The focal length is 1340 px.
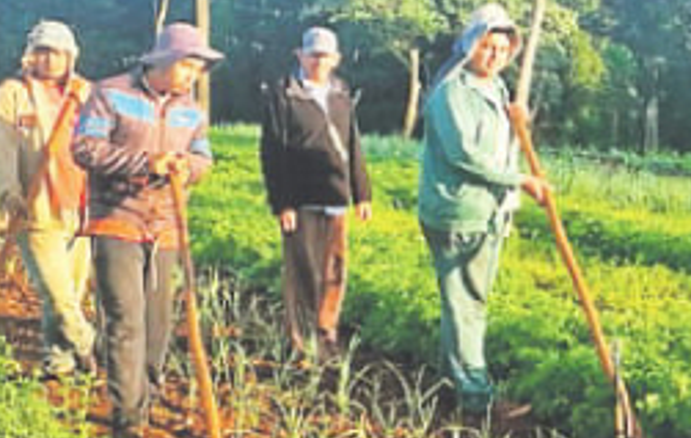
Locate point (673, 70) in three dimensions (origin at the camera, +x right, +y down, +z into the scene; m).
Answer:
(7.96, -3.62, 31.97)

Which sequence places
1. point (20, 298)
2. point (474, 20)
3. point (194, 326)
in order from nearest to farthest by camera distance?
point (194, 326)
point (474, 20)
point (20, 298)

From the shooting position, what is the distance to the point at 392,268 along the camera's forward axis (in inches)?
347

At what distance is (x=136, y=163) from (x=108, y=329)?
719mm

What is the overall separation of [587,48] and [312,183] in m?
24.3

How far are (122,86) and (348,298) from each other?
10.1 feet

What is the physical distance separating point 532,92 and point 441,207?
79.8 feet

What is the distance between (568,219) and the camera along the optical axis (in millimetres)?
13318

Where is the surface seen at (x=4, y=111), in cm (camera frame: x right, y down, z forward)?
(-173, -55, 710)

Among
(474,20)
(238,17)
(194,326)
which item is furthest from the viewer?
(238,17)

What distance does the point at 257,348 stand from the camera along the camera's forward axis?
8.01m

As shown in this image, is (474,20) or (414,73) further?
(414,73)

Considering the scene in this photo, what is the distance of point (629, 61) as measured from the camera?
32.3 metres

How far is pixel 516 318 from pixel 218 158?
1295 centimetres

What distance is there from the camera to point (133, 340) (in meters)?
5.94

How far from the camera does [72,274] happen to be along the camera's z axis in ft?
25.5

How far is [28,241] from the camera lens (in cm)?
711

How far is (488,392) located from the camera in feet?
21.3

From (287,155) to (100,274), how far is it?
1.78 meters

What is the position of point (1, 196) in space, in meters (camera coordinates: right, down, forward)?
(-1.77, -0.12, 7.20)

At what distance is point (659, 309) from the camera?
8117mm

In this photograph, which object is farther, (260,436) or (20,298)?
(20,298)

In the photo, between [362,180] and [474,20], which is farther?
[362,180]
